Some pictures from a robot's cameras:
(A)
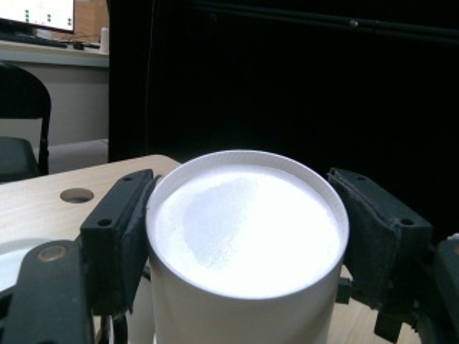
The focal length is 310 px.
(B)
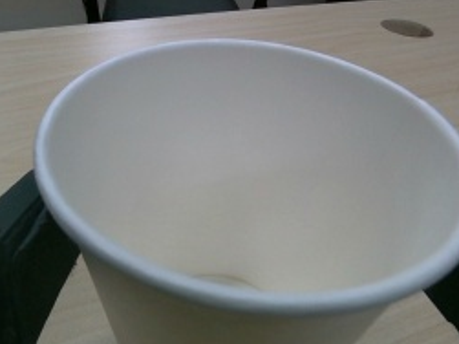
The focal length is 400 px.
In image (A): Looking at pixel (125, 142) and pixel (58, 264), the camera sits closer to pixel (58, 264).
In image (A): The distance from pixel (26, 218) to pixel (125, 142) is 118.8 cm.
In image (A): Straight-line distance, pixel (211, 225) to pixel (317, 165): 108.0 cm.
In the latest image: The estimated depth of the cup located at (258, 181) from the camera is 10.7 cm.
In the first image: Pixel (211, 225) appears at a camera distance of 8.8 cm.
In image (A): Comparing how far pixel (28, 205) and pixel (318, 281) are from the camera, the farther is pixel (28, 205).
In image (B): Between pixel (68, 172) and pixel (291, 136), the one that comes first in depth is pixel (68, 172).
